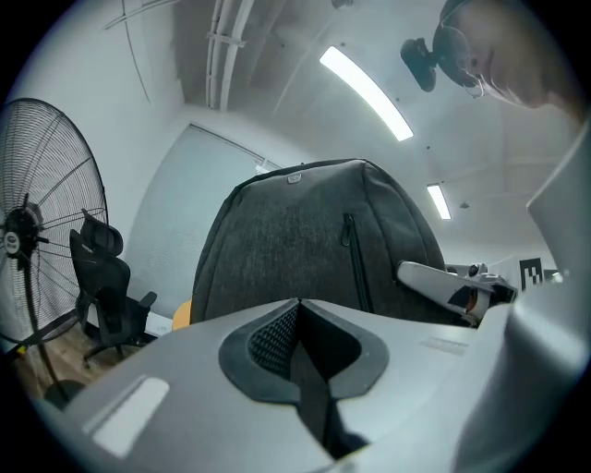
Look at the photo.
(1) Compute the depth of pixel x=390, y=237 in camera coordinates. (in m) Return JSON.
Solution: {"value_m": 0.15}
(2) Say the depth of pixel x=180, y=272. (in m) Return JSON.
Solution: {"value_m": 1.15}
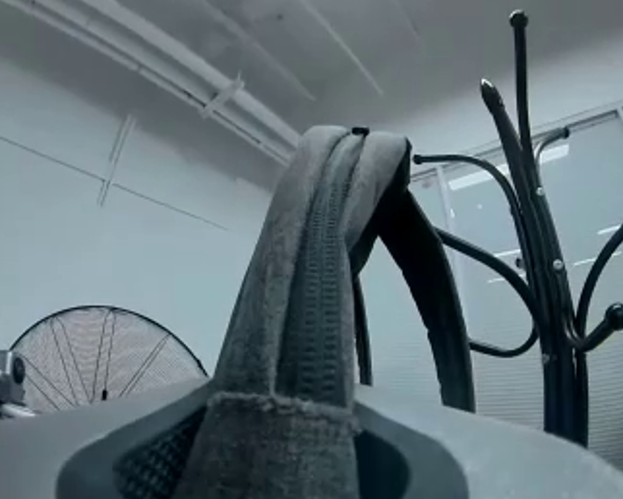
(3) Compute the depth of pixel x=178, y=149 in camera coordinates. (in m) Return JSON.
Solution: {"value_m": 1.73}
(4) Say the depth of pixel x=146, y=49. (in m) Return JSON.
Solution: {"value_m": 1.14}
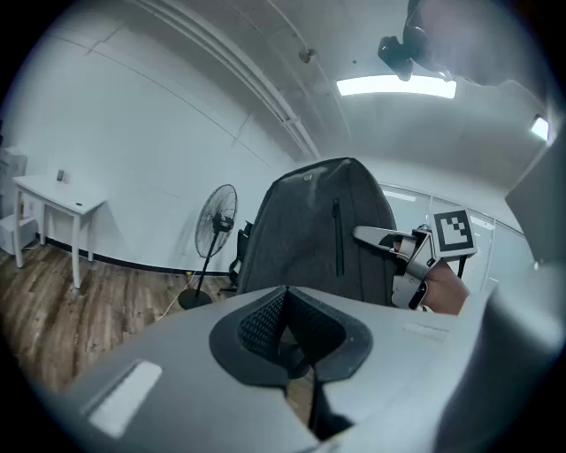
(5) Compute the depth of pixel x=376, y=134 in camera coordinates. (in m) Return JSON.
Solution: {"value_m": 1.69}
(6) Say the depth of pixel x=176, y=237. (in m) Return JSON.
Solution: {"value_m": 1.39}
